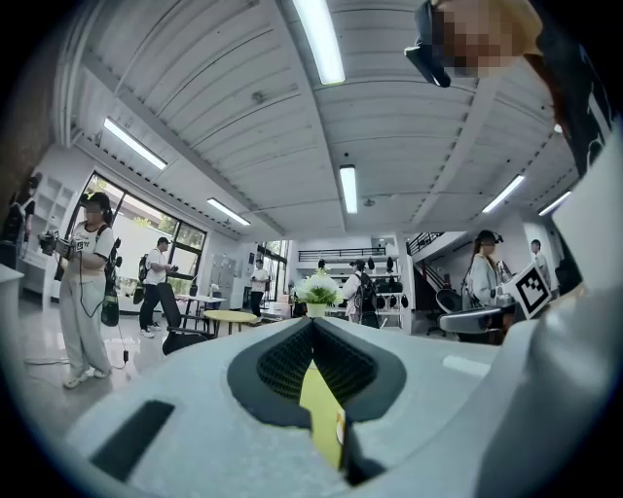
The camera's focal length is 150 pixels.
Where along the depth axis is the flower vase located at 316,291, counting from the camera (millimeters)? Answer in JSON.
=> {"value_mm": 468}
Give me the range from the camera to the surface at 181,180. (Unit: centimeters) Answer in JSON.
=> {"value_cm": 231.1}
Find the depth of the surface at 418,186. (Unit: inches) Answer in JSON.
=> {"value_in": 90.4}
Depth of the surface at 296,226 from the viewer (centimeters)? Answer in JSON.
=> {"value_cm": 432.8}
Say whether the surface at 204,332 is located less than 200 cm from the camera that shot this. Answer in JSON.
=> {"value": true}
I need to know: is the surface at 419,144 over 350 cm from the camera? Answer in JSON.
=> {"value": false}
